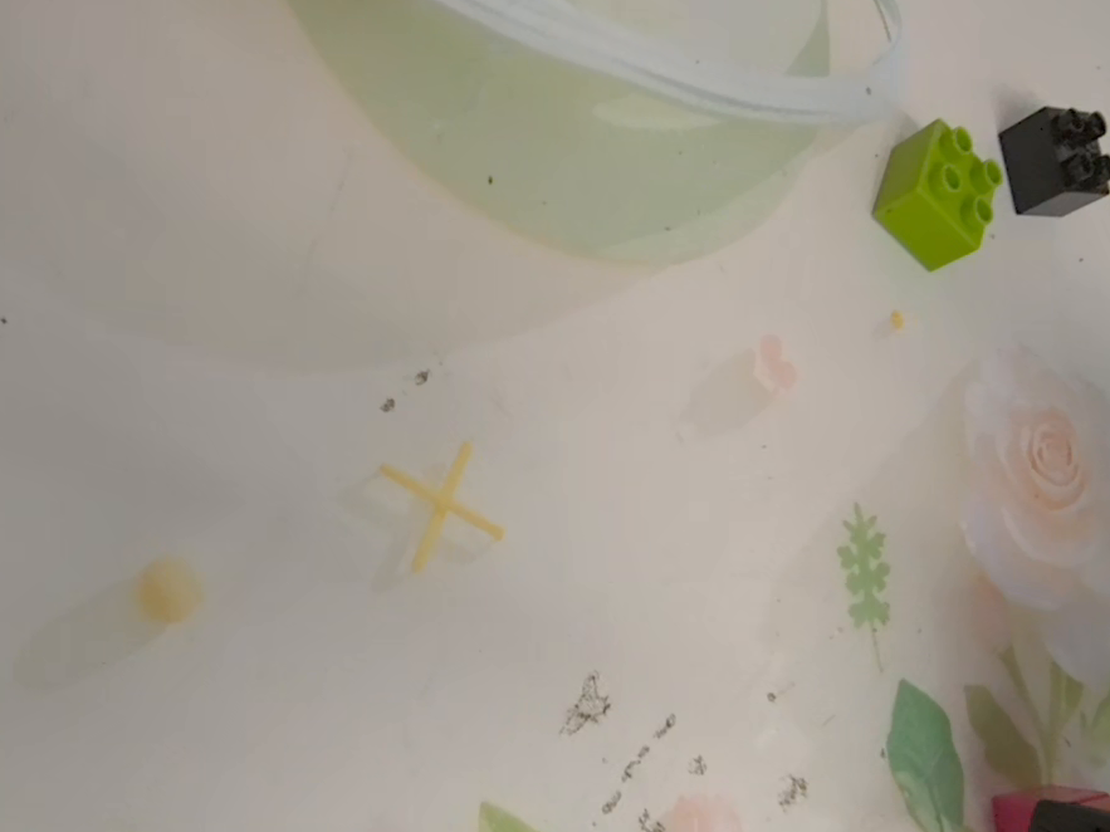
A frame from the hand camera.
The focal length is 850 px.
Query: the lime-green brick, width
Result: 1.6 in
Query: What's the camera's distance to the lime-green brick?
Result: 11.0 in
